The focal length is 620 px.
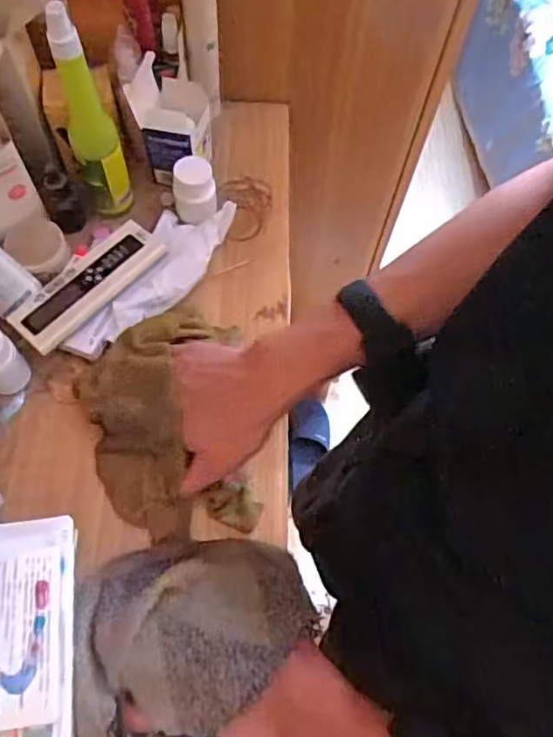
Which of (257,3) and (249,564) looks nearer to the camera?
(249,564)

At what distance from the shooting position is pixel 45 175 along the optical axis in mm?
555

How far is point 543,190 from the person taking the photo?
15.21 inches

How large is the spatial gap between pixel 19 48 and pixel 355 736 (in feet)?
1.838

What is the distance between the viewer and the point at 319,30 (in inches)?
23.77

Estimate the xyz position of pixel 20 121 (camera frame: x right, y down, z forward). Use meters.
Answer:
(-0.239, -0.231, 0.556)

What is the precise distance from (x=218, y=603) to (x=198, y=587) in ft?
0.059

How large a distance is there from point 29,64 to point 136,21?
0.368 feet

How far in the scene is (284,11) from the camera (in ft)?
1.891

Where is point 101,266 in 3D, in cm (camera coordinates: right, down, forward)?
(-16.1, -9.5, 56.1)

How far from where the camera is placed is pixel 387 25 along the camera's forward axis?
609 millimetres

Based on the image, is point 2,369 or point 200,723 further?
point 2,369

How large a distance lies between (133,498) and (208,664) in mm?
138

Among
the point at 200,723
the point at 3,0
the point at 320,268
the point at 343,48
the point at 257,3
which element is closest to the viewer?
the point at 200,723

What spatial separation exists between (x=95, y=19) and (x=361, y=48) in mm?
272

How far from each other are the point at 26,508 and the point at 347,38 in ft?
1.792

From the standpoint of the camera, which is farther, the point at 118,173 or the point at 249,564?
the point at 118,173

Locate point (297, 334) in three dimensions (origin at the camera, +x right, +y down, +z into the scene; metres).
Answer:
(0.015, -0.026, 0.453)

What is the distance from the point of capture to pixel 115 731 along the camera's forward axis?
434 mm

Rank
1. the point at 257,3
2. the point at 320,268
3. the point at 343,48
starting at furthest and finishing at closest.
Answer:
the point at 320,268 > the point at 343,48 > the point at 257,3

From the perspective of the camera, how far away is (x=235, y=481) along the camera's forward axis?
518 mm

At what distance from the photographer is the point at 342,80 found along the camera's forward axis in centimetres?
67.2

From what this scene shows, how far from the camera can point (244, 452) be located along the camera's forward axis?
0.476m
